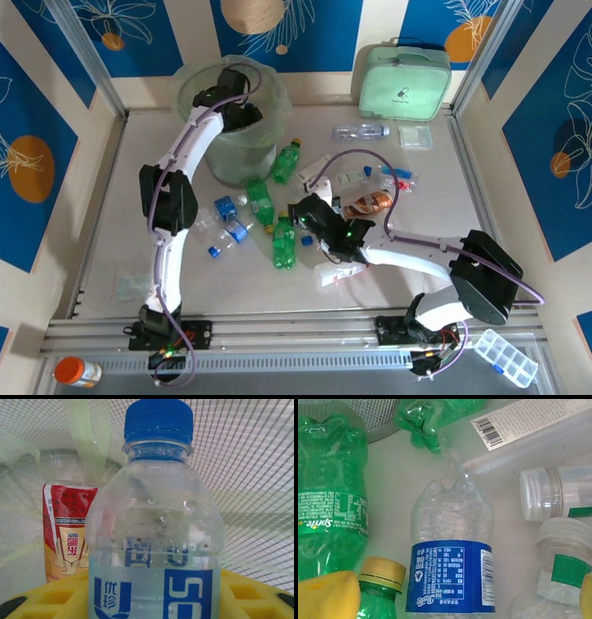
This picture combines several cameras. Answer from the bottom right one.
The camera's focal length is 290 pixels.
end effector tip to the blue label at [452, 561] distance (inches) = 3.0
